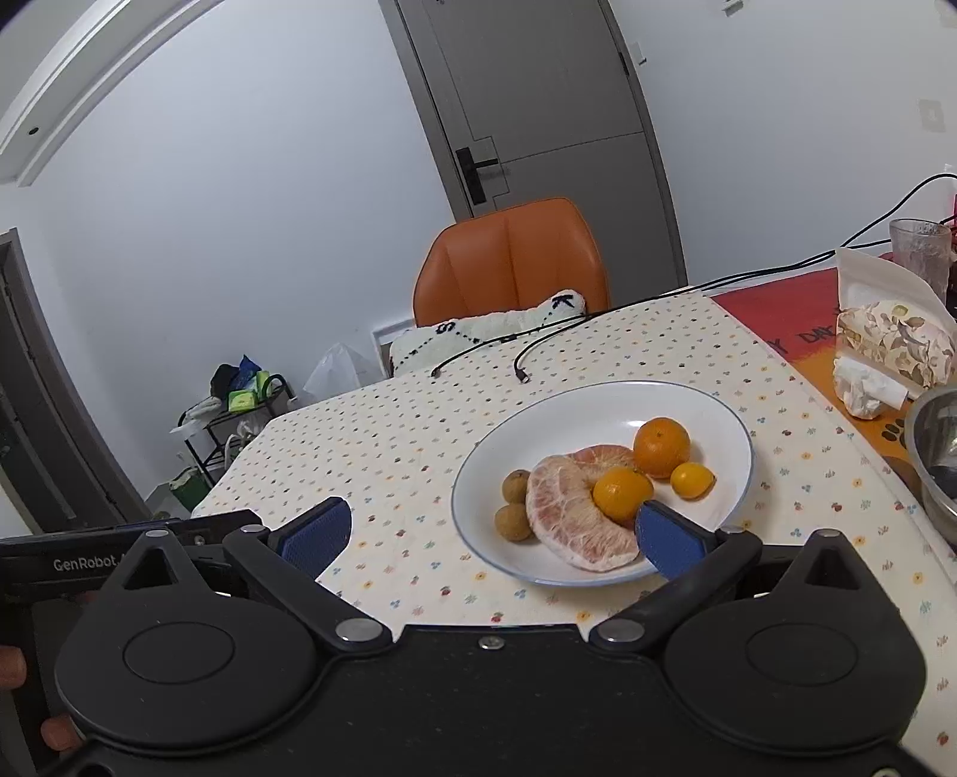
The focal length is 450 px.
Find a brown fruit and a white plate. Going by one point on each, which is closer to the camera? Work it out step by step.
Brown fruit: at (513, 527), depth ≈ 28.4 cm
White plate: at (599, 413), depth ≈ 36.8 cm
Depths: 28.4 < 36.8
Closer to the camera: brown fruit
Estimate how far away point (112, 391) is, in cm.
198.9
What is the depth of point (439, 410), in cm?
52.9
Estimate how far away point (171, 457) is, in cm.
219.3
